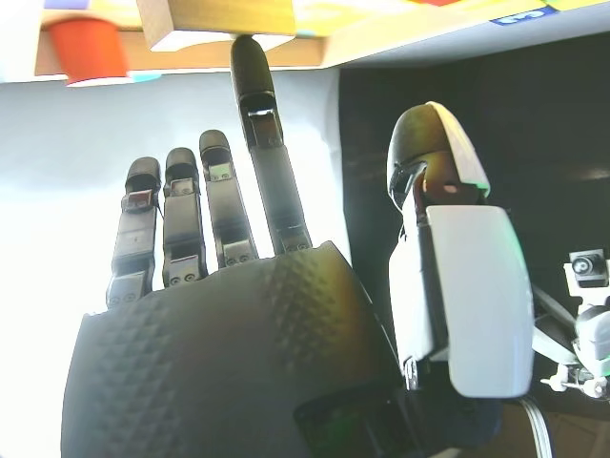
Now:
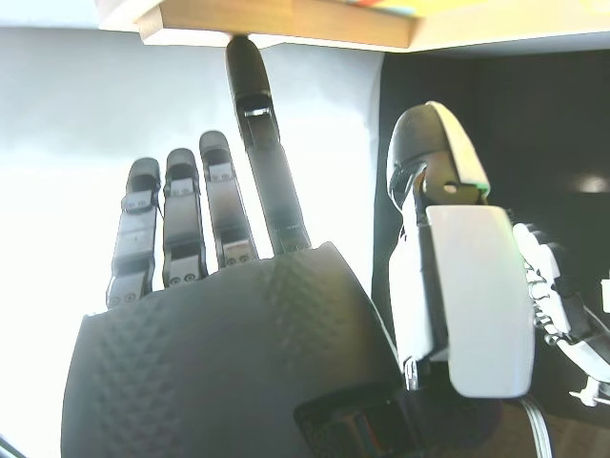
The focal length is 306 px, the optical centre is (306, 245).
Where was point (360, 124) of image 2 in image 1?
[318, 138]
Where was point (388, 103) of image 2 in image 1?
[349, 116]
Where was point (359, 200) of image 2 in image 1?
[327, 210]
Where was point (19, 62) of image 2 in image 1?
out of view
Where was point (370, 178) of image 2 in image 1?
[336, 188]
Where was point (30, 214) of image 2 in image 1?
out of view
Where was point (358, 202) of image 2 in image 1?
[327, 212]
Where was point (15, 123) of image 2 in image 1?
out of view
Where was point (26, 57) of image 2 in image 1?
out of view
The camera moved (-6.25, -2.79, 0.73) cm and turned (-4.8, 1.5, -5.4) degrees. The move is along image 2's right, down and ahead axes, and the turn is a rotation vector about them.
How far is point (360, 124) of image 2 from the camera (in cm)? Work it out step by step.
Same point in image 1: (318, 138)
Lens distortion: small
Without the rotation = (318, 138) rotated by (4.8, -1.5, 5.4) degrees = (322, 110)
Disparity in x = 322 - 360 = -38 px
Pixels from centre = 322 - 306 = 16 px
Depth = (focal length * move right - pixels from centre * move ahead) / disparity = (306 * (-6.25) - 16 * 0.73) / (-38) = (-1912.5 - 11.68) / (-38) = -1924.18 / (-38) = 50.6 cm
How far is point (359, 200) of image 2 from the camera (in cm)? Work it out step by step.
Same point in image 1: (327, 210)
Lens distortion: small
Without the rotation = (327, 210) rotated by (4.8, -1.5, 5.4) degrees = (324, 186)
Disparity in x = 324 - 359 = -35 px
Pixels from centre = 324 - 306 = 18 px
Depth = (focal length * move right - pixels from centre * move ahead) / disparity = (306 * (-6.25) - 18 * 0.73) / (-35) = (-1912.5 - 13.14) / (-35) = -1925.64 / (-35) = 55.0 cm
